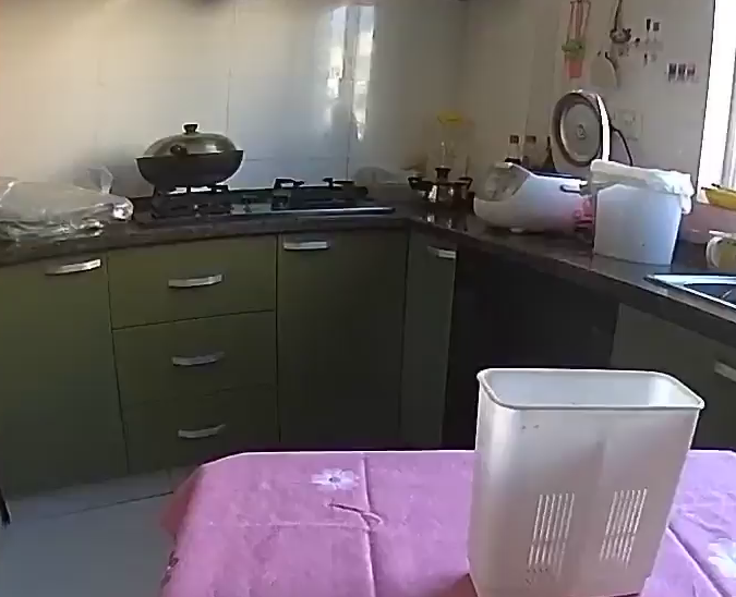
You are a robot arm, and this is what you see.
- Need the farther of pixel x=638, y=64 and pixel x=406, y=2 from the camera.
- Pixel x=406, y=2.
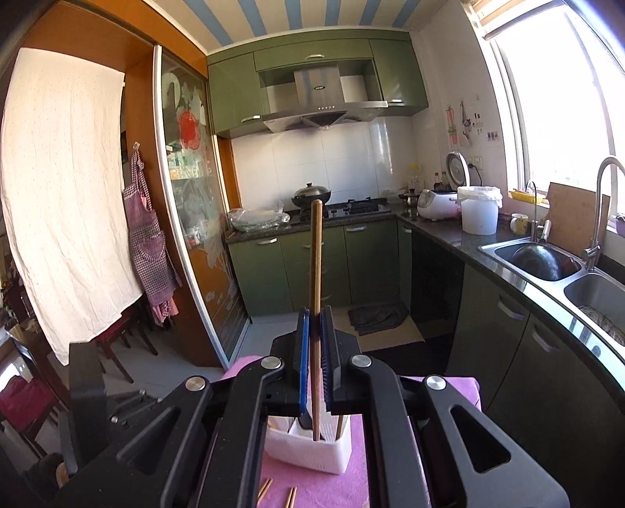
- Need the farther of pixel x=171, y=440 and pixel x=185, y=277 from the camera.
- Pixel x=185, y=277.
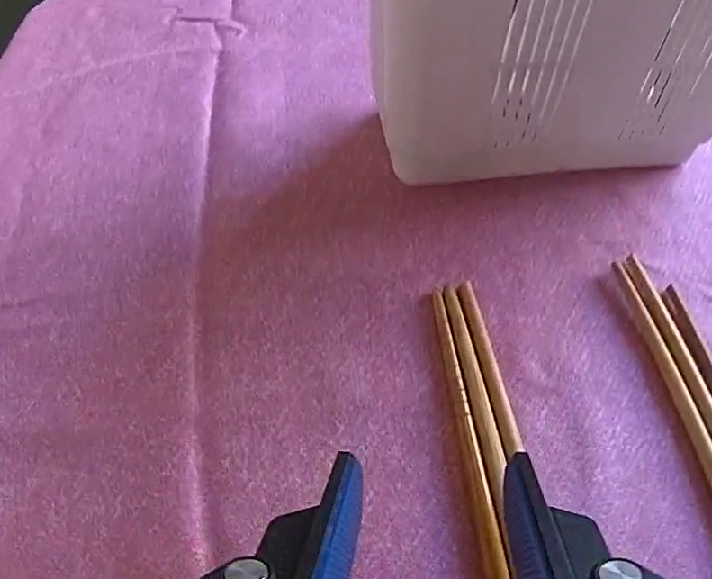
- Need the farther of pixel x=25, y=71 and pixel x=496, y=555 from the camera.
- Pixel x=25, y=71.
